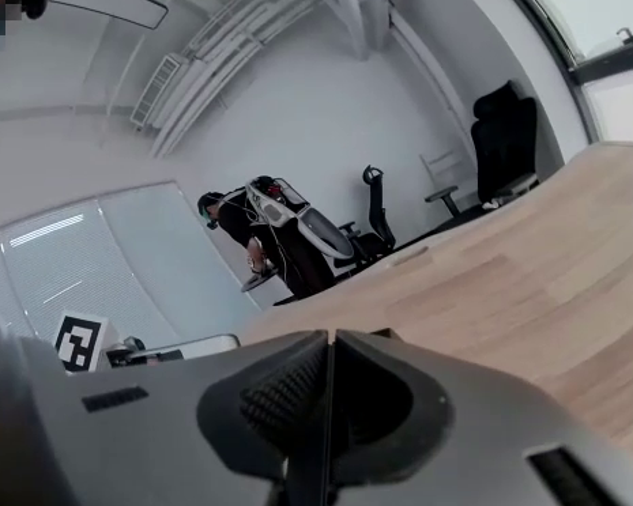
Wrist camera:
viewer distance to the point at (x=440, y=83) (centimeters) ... 106.1
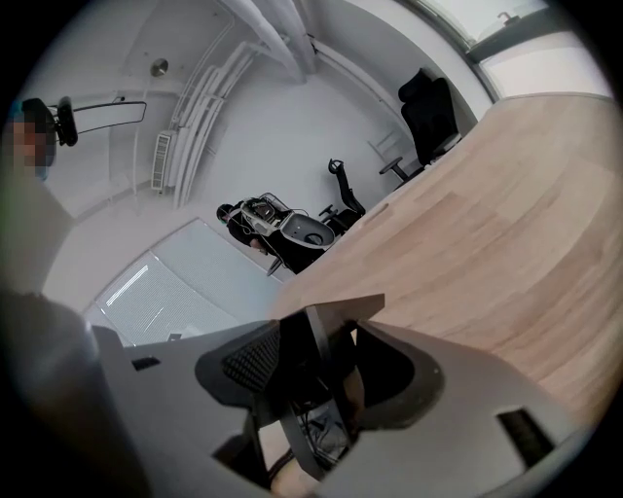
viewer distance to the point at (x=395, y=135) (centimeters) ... 134.9
